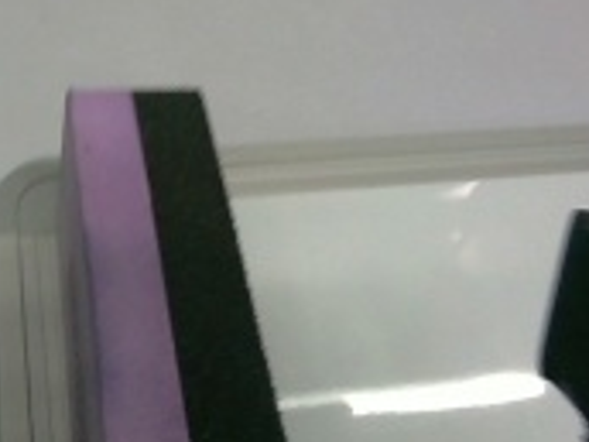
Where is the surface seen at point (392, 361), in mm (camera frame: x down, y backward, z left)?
(33, -183, -22)

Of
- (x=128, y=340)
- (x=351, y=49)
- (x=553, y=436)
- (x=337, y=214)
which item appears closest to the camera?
(x=128, y=340)

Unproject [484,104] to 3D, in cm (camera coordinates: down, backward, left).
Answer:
(-3.8, -26.0, -6.0)

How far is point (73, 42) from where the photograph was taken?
23.7 centimetres

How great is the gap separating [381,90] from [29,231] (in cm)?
12.8

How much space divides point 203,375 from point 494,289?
0.361 ft

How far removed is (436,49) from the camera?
0.894ft

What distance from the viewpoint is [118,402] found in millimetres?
108

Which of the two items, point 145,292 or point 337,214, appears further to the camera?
point 337,214

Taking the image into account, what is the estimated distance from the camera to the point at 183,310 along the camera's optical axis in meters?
0.12

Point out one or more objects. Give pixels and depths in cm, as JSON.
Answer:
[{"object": "purple-and-black foam whiteboard eraser", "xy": [176, 371], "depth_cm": 11.3}]

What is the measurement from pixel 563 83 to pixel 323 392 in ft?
0.51

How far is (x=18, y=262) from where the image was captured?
17.3cm

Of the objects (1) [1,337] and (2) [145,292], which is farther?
(1) [1,337]

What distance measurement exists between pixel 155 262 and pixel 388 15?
0.18m

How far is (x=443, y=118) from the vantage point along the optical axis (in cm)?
25.1

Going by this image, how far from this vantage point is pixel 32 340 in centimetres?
16.2

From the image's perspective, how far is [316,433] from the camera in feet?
0.55
